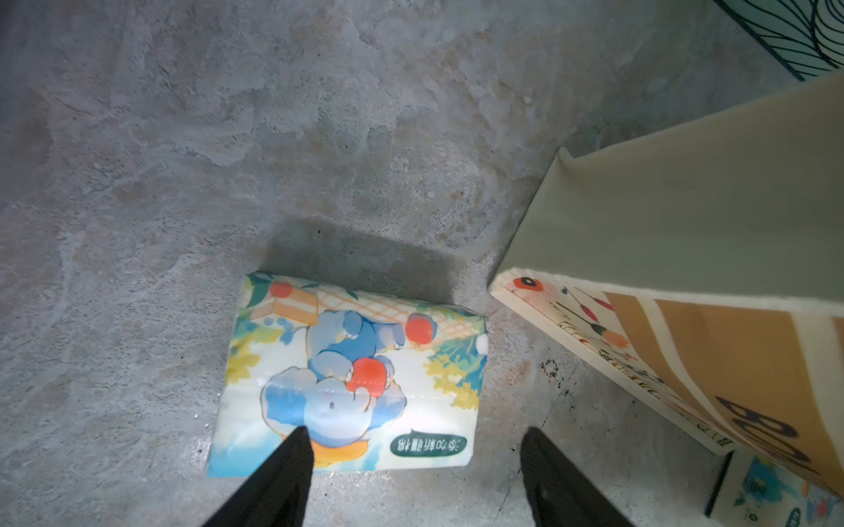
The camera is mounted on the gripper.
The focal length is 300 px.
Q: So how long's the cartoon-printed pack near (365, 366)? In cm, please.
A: 13.5 centimetres
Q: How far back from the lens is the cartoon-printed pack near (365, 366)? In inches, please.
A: 6.0 inches
